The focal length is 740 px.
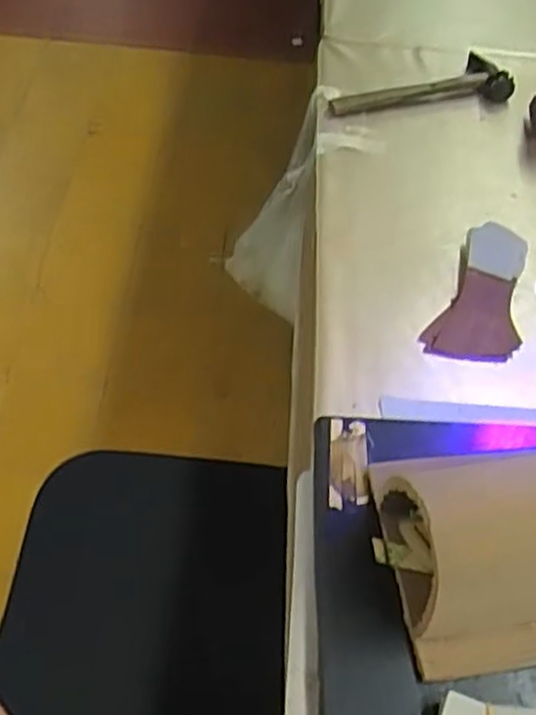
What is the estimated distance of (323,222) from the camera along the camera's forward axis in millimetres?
796

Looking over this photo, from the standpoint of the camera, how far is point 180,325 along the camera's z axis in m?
1.60

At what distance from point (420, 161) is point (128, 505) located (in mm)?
537

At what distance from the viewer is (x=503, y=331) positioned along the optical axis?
728mm

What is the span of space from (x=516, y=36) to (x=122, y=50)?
1407 millimetres

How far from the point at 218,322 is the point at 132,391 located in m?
0.24

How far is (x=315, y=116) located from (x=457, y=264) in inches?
11.29

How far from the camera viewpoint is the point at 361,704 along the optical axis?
50.5 centimetres

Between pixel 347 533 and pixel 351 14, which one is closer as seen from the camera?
pixel 347 533

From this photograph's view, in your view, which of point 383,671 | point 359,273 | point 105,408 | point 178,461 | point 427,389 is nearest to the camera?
point 383,671

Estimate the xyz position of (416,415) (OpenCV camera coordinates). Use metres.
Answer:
(0.134, 0.052, 0.663)

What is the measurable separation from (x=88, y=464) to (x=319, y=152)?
46.2 cm

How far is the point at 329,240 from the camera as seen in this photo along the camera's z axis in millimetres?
788

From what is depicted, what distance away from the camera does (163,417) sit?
1.50 meters

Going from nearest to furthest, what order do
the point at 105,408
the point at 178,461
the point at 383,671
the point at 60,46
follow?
the point at 383,671
the point at 178,461
the point at 105,408
the point at 60,46

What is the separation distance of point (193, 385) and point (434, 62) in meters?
0.79

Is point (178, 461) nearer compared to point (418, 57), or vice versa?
point (178, 461)

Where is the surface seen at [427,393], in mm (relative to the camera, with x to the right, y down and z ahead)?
(150, 34, 692)

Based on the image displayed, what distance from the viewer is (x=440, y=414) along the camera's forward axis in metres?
0.67

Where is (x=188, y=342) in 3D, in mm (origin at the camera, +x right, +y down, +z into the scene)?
(-167, -31, 1577)

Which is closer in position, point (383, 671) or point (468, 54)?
point (383, 671)

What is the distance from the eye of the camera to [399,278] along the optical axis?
0.77 m

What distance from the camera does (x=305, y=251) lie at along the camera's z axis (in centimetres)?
79.7
